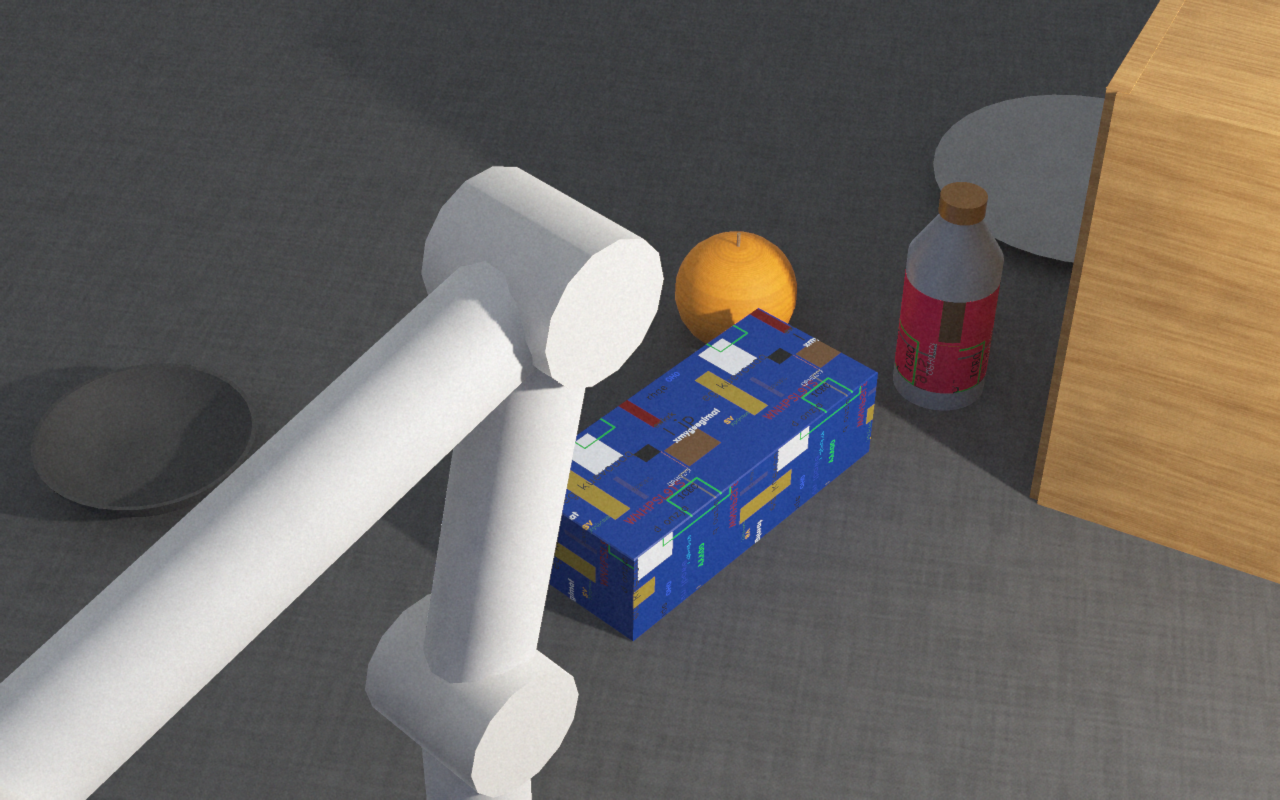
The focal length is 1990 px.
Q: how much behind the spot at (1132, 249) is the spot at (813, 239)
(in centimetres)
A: 36.1 cm
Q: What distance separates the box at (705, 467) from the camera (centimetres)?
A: 119.2 cm
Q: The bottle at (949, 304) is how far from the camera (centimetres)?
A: 128.1 cm
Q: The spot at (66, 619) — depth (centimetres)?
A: 118.6 cm
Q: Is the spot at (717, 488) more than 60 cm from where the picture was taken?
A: yes
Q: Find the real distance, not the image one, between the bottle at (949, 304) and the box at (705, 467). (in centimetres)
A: 21.0 cm
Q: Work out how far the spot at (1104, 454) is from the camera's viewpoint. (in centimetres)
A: 122.2 cm
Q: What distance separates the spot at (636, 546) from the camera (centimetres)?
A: 114.0 cm
